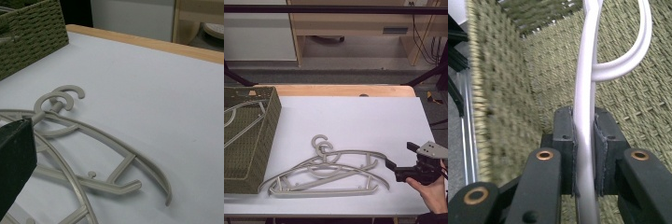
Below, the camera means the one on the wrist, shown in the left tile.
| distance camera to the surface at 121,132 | 301mm |
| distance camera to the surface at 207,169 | 242mm |
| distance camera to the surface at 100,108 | 346mm |
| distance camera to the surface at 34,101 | 381mm |
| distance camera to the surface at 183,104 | 331mm |
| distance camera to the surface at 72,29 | 665mm |
